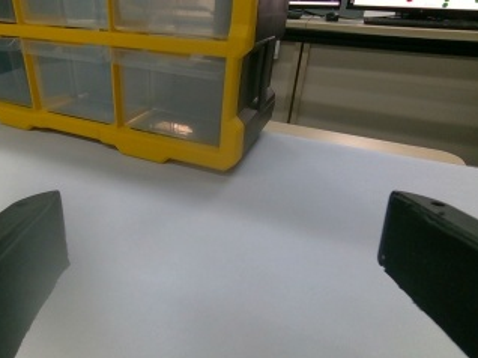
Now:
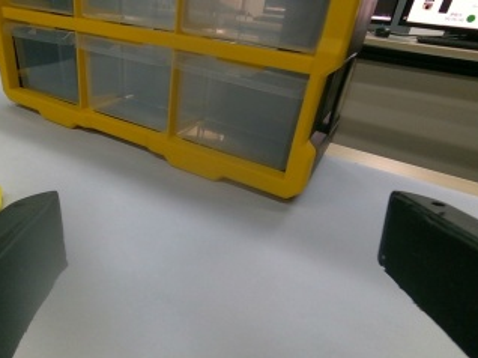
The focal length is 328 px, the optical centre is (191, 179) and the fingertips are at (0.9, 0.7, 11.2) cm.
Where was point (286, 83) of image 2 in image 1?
[209, 67]
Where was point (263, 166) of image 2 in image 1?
[202, 144]
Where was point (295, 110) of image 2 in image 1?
[220, 91]
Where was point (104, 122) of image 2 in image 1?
[58, 121]
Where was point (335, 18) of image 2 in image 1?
[239, 6]
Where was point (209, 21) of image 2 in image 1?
[143, 18]
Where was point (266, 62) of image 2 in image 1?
[189, 50]
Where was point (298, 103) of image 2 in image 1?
[221, 84]
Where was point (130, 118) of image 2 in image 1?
[81, 114]
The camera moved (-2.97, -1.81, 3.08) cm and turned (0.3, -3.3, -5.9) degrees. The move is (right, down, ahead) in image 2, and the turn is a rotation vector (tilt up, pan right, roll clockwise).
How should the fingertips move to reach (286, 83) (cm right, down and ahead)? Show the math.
Same point in image 1: (209, 67)
Lens distortion: small
Without the rotation = (209, 67) rotated by (-0.3, 3.3, 5.9) degrees = (239, 72)
Shift in x = 239 − 286 = -47 px
Pixels from centre = 239 − 191 = 48 px
Depth = (focal length × move right − pixels from centre × move ahead) / shift = (328 × (-2.97) − 48 × 3.08) / (-47) = (-974.16 − 147.84) / (-47) = -1122 / (-47) = 23.9 cm
Right of the camera = (x − centre x) × depth / focal length = (286 − 191) × 23.9 / 328 = 6.9 cm
Down from the camera = (y − centre y) × depth / focal length = (83 − 179) × 23.9 / 328 = -7.0 cm
From the fingertips = (right, down, depth) − fingertips = (6.9, -7.0, 23.9) − (0.9, 0.7, 11.2) = (6.0, -7.7, 12.7) cm
Is that point where the fingertips would close? no
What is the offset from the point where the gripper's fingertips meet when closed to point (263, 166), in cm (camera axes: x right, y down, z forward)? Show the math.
Same point in image 1: (202, 144)
Lens distortion: small
Without the rotation = (202, 144) rotated by (-0.3, 3.3, 5.9) degrees = (224, 148)
Shift in x = 224 − 263 = -39 px
Pixels from centre = 224 − 191 = 33 px
Depth = (focal length × move right − pixels from centre × move ahead) / shift = (328 × (-2.97) − 33 × 3.08) / (-39) = (-974.16 − 101.64) / (-39) = -1075.8 / (-39) = 27.6 cm
Right of the camera = (x − centre x) × depth / focal length = (263 − 191) × 27.6 / 328 = 6.1 cm
Down from the camera = (y − centre y) × depth / focal length = (166 − 179) × 27.6 / 328 = -1.1 cm
From the fingertips = (right, down, depth) − fingertips = (6.1, -1.1, 27.6) − (0.9, 0.7, 11.2) = (5.2, -1.8, 16.4) cm
Is that point where the fingertips would close? no
